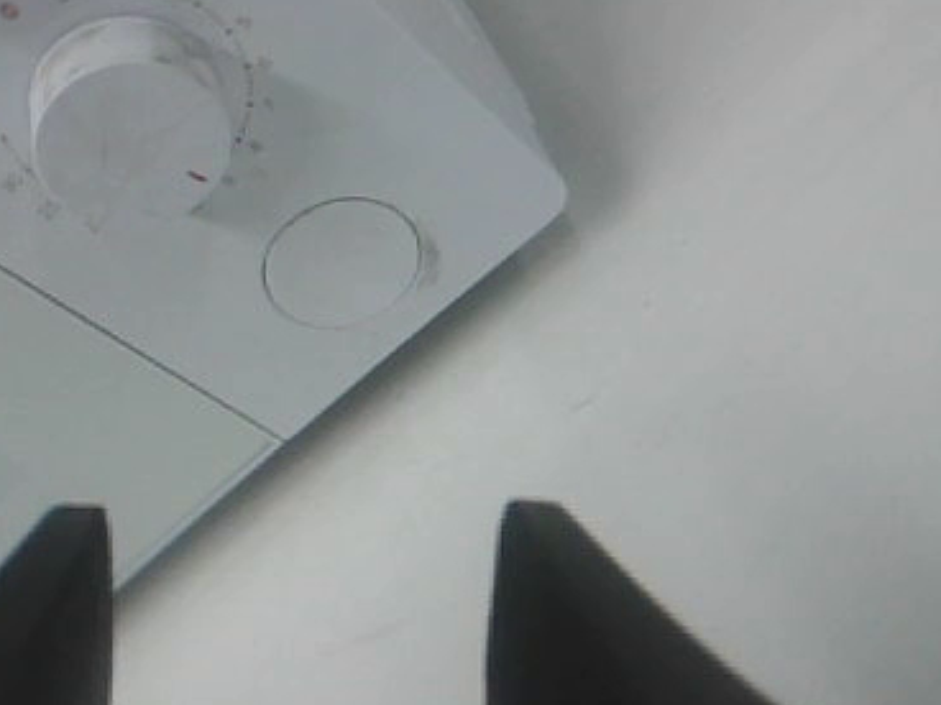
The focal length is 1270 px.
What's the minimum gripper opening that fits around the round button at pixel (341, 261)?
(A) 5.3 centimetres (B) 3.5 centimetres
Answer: B
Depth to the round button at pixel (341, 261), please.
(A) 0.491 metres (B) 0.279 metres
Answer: B
